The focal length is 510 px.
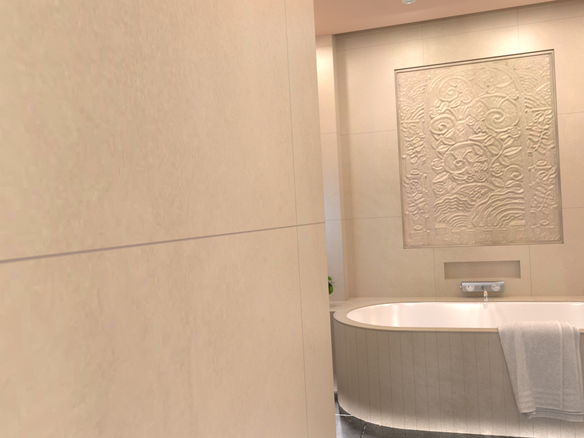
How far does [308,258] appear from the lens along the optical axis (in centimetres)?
84

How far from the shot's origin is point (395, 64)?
373 cm

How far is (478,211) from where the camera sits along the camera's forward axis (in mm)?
3616

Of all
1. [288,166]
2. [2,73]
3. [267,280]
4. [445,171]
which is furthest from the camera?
[445,171]

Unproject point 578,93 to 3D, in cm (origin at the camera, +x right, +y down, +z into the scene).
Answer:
(193, -85, 340)

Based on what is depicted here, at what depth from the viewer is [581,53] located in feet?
11.1

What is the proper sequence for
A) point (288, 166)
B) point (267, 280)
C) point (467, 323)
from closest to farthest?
1. point (267, 280)
2. point (288, 166)
3. point (467, 323)

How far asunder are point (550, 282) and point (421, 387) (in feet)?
4.64

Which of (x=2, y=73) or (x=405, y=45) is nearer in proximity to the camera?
(x=2, y=73)

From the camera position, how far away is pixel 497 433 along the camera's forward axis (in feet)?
8.50

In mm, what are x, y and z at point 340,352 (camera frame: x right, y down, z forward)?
(293, 800, 3039)

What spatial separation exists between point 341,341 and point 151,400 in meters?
2.74

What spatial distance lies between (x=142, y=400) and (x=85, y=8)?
266 mm

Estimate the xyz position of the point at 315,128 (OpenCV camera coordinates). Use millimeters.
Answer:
(44, -167, 931)

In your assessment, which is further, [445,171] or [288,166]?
[445,171]

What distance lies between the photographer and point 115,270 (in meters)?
0.34

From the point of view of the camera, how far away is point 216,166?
0.50 m

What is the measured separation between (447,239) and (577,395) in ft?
4.75

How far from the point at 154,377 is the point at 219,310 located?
0.40 feet

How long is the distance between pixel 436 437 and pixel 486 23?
275 cm

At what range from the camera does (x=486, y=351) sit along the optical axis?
260cm

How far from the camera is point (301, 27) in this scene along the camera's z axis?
869 millimetres
